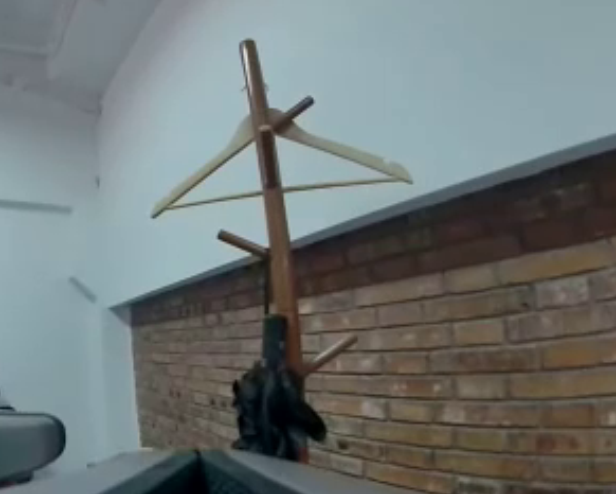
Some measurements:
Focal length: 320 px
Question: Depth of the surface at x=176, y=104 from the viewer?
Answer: about 1351 millimetres

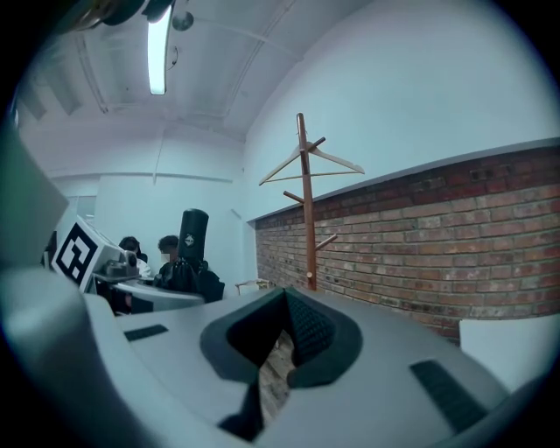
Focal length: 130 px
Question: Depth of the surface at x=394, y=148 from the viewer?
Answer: about 431 millimetres

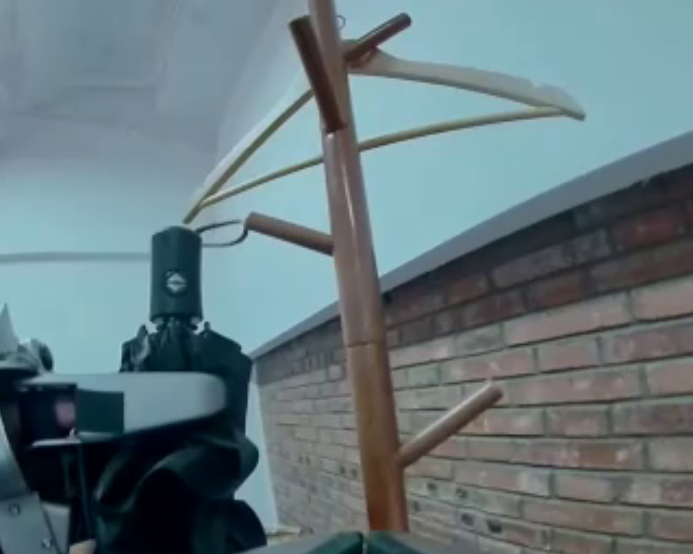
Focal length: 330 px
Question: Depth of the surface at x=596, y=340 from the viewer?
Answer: about 448 millimetres

